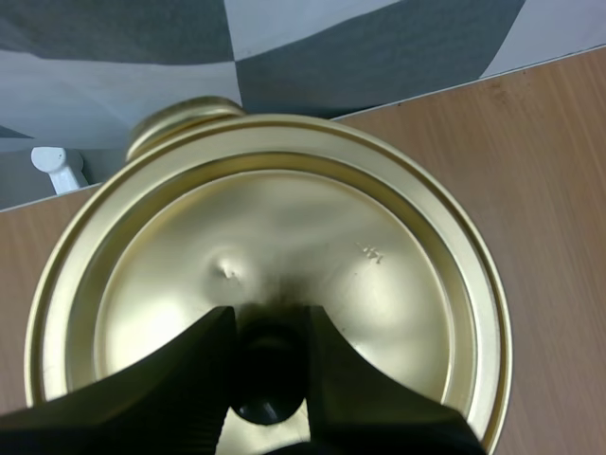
- I need to know which is nearer the camera, the surface at (142, 285) or the surface at (378, 59). Return JSON.
- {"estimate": "surface at (142, 285)"}
- Guess how far the surface at (488, 386) is from the lens. Give it in millimetres. Return JSON.
- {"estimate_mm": 137}
- Quick one: depth of the surface at (397, 405) (millimetres)? Return JSON.
- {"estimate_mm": 62}
- How far is the surface at (397, 405) to the surface at (572, 70) (millimetres)? Return JSON.
- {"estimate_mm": 289}
- Check which of the surface at (585, 428) and the surface at (426, 208) is farther from the camera. Return JSON.
- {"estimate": "surface at (585, 428)"}
- Report the depth value at the surface at (572, 70). Give it in millimetres. Return JSON.
- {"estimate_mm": 253}
- distance the surface at (142, 285) and the surface at (488, 386)
Give it in millimetres. Return JSON.
- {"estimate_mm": 137}
